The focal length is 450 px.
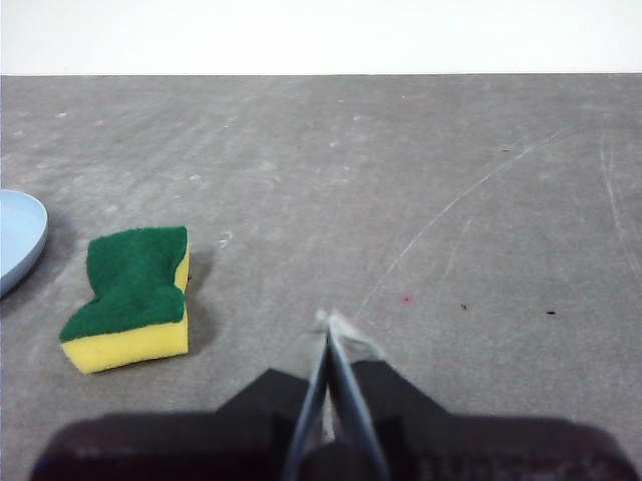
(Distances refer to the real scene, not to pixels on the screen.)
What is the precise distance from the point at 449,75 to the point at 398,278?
50.1 cm

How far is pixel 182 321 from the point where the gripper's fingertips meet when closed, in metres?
0.156

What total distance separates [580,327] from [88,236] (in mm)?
378

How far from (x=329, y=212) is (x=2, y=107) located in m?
0.597

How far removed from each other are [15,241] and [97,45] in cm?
54.9

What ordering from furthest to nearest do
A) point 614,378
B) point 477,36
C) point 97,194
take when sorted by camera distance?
point 477,36 → point 97,194 → point 614,378

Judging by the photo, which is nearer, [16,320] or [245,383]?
[245,383]

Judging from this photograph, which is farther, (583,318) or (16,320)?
(16,320)

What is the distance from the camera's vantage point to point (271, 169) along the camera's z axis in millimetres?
474

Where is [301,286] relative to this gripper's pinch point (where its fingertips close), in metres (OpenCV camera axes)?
(-0.020, 0.008, 0.188)

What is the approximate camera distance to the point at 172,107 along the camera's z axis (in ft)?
2.128

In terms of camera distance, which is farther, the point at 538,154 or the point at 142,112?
the point at 142,112

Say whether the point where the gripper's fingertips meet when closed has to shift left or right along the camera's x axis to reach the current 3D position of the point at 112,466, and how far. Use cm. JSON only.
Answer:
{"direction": "left", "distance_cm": 2.5}

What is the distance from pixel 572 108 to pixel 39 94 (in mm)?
790

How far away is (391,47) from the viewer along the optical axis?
714 millimetres

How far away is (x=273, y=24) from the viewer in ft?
2.371

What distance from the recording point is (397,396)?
0.280 ft

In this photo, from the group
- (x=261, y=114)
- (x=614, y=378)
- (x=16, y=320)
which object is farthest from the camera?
(x=261, y=114)

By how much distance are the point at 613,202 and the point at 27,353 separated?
1.496 ft

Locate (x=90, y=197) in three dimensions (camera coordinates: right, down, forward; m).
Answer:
(-0.232, -0.040, 0.443)

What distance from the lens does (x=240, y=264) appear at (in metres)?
0.346

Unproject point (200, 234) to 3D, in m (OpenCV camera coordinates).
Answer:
(-0.109, -0.004, 0.381)

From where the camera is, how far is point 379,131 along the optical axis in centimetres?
54.4

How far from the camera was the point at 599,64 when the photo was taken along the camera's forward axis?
0.681 m

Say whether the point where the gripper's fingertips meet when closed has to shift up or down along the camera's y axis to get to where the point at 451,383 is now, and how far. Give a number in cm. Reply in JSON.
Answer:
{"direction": "down", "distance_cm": 5.4}

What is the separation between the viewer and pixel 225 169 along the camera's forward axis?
479 mm

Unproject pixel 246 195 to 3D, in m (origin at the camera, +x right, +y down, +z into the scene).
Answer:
(-0.079, -0.042, 0.432)
